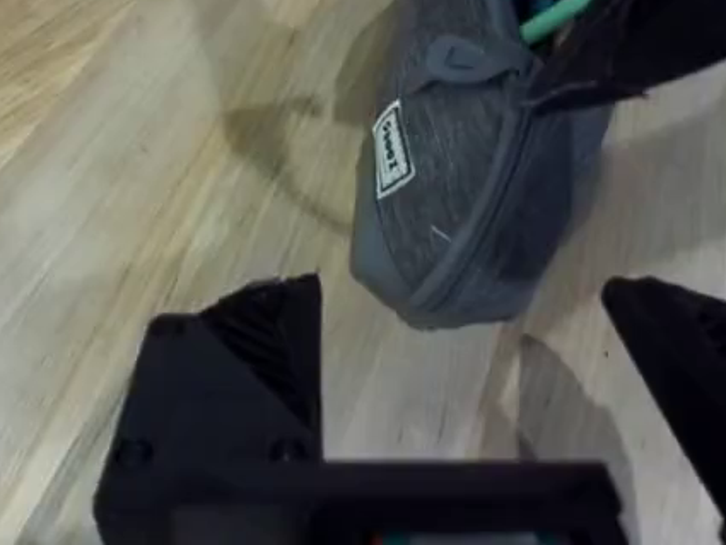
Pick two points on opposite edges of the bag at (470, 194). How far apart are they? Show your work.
Actual size ~ 12.0 cm
Endpoints: (438, 326), (515, 14)
Size in the image = sqrt((515 - 438)**2 + (326 - 14)**2) = 321 px
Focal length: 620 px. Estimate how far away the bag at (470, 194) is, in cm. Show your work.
Depth = focal length * actual size / size in the image = 620 * 12.0 / 321 = 23.2 cm
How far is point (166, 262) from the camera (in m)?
0.263
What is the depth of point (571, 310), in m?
0.273
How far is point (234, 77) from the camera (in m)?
0.311
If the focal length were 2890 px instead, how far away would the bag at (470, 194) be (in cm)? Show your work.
Depth = focal length * actual size / size in the image = 2890 * 12.0 / 321 = 108.0 cm
